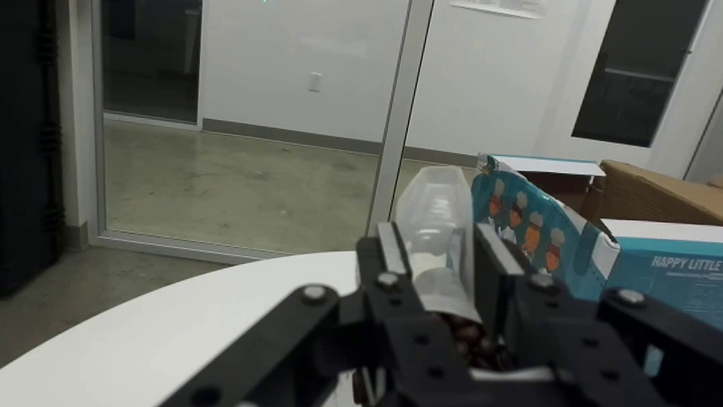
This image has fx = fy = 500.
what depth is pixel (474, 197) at That's 61cm.
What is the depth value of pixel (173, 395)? 9cm from the camera.
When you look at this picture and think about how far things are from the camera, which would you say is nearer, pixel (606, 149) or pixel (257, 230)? That's pixel (257, 230).
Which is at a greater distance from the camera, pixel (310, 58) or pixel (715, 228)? I'd go with pixel (310, 58).
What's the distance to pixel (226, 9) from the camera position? I'd estimate 217cm.
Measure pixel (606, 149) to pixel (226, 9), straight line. Somewhere around 220cm.
